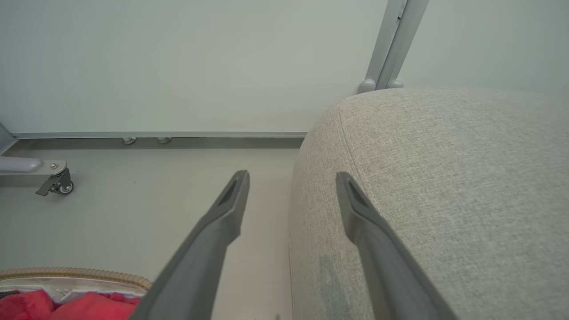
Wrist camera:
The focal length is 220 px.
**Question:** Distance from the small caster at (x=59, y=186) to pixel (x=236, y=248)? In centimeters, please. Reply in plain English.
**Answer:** The Euclidean distance from pixel (x=236, y=248) to the small caster at (x=59, y=186) measures 45.7cm.

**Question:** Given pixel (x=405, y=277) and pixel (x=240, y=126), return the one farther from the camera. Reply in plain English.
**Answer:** Between pixel (x=405, y=277) and pixel (x=240, y=126), the greater distance from the camera belongs to pixel (x=240, y=126).

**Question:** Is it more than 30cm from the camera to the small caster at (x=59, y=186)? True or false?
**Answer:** True

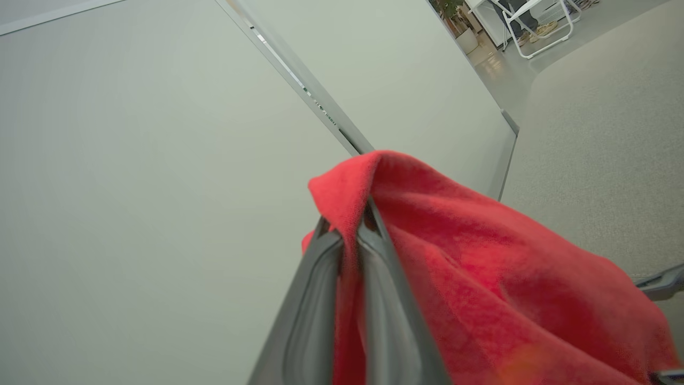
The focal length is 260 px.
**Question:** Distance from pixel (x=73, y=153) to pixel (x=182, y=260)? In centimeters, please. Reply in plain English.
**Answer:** The Euclidean distance from pixel (x=182, y=260) to pixel (x=73, y=153) measures 22.3cm.

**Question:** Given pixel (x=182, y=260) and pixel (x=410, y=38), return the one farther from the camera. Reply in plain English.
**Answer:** Between pixel (x=182, y=260) and pixel (x=410, y=38), the greater distance from the camera belongs to pixel (x=410, y=38).

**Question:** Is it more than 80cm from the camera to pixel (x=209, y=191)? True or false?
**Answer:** False

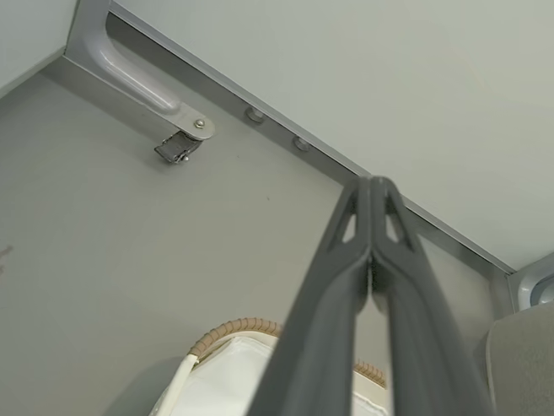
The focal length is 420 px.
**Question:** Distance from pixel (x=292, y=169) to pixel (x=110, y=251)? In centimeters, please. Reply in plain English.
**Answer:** The Euclidean distance from pixel (x=110, y=251) to pixel (x=292, y=169) measures 34.6cm.

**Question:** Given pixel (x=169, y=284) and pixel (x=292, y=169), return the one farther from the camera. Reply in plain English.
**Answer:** Between pixel (x=169, y=284) and pixel (x=292, y=169), the greater distance from the camera belongs to pixel (x=292, y=169).

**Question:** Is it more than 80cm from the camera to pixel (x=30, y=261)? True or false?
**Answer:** False

